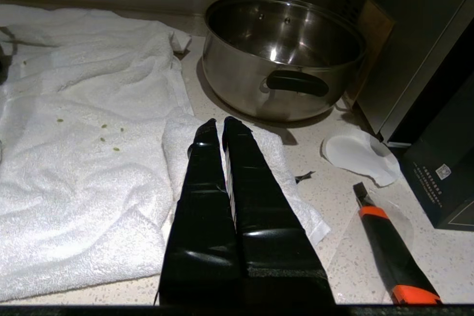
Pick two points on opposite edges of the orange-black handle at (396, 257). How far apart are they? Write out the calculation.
Real size ~ 3.6 cm
Edge pixels: (379, 269), (408, 250)
Apparent size = sqrt((408 - 379)**2 + (269 - 250)**2) = 35 px
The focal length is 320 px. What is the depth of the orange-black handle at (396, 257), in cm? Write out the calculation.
Distance = focal length * real size / apparent size = 320 * 3.6 / 35 = 32.9 cm
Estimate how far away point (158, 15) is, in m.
0.656
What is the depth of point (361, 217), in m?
0.368
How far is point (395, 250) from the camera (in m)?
0.327
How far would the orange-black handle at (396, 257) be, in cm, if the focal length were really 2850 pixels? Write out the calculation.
Distance = focal length * real size / apparent size = 2850 * 3.6 / 35 = 293.1 cm
